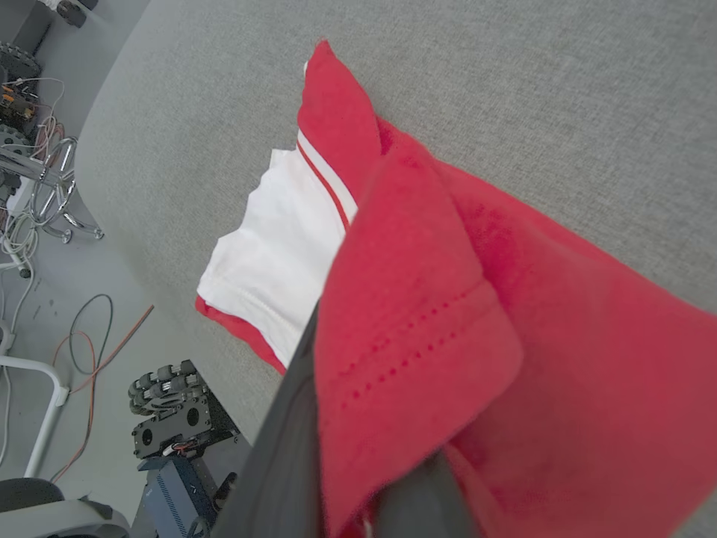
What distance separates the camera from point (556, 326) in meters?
0.145

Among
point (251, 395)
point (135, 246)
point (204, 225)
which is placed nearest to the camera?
point (251, 395)

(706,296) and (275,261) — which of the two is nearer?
(706,296)

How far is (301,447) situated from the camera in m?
0.062

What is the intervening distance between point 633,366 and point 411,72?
17.9 cm

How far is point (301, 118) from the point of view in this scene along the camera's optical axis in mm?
209

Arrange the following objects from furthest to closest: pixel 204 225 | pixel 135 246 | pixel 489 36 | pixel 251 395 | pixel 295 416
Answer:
pixel 135 246 > pixel 204 225 > pixel 251 395 > pixel 489 36 > pixel 295 416

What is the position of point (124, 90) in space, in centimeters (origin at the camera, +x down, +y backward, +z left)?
(-19.8, -37.8, 25.8)

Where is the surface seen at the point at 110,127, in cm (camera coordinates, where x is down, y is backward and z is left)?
(-15.7, -38.0, 27.4)

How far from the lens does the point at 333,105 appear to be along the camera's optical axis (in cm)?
19.9

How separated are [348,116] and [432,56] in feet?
0.205

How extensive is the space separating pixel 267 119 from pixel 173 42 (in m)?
0.187

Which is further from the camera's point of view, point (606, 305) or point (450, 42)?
point (450, 42)

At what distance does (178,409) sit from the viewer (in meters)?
0.489

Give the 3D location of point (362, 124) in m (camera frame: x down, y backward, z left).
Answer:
(-0.076, -0.193, -0.002)

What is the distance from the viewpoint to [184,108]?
1.025 feet

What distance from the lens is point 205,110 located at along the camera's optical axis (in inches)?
11.66

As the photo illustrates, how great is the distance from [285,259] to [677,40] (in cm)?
20.9

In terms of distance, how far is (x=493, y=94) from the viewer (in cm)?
18.9

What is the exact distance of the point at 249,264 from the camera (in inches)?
8.58

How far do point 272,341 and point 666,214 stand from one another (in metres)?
0.196

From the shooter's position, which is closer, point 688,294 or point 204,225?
point 688,294

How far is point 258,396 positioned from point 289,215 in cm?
12.0
